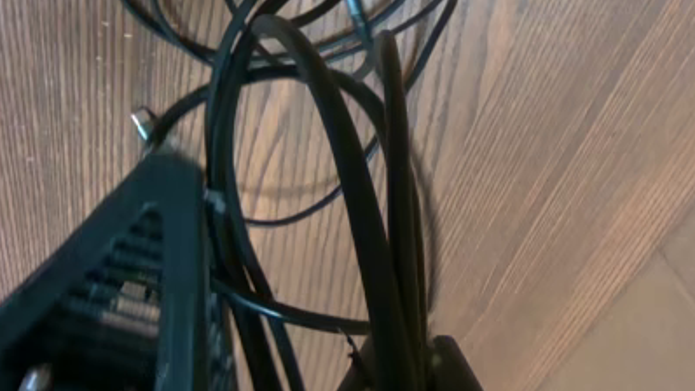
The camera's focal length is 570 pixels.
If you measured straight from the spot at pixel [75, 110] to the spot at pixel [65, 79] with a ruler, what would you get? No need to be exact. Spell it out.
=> Twenty millimetres
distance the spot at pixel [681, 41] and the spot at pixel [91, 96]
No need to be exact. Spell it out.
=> Three hundred fifty-six millimetres
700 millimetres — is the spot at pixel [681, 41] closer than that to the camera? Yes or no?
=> Yes
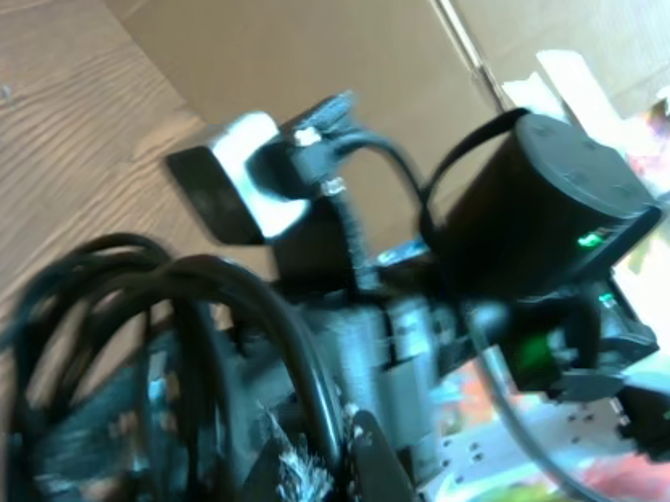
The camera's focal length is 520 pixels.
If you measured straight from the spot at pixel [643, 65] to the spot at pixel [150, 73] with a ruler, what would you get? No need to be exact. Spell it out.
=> Eight hundred eleven millimetres
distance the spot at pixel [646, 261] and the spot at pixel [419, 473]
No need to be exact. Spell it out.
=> One thousand eighty-two millimetres
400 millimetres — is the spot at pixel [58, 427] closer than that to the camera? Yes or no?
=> Yes
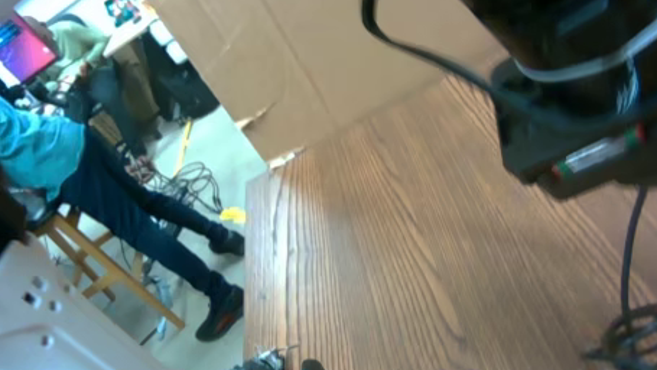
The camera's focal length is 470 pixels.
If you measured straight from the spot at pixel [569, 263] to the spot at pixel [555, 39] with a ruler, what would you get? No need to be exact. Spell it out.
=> Three hundred ninety millimetres
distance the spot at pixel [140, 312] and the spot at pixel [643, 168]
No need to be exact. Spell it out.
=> Two thousand two hundred sixty-eight millimetres
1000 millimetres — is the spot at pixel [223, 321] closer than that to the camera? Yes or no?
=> No
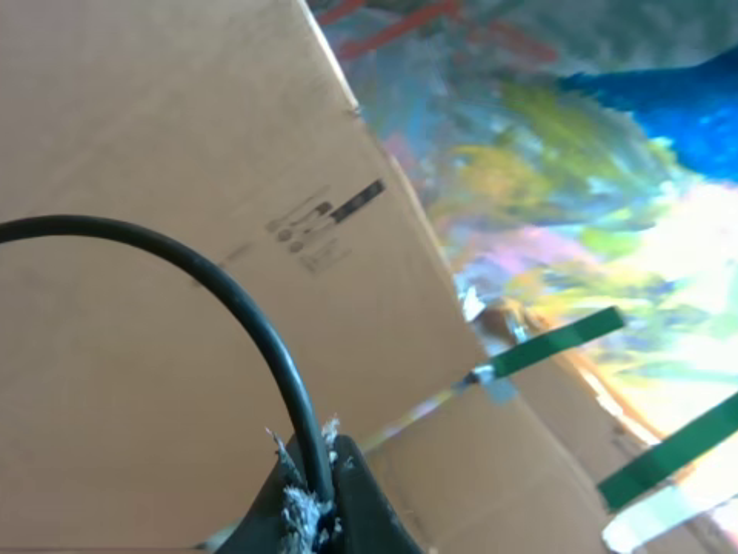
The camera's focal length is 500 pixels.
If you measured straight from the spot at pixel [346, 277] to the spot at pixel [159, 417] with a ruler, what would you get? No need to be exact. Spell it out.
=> Three hundred seventeen millimetres
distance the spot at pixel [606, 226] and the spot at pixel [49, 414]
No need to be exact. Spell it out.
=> One thousand one hundred fourteen millimetres
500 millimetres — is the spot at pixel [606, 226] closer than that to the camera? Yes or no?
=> No
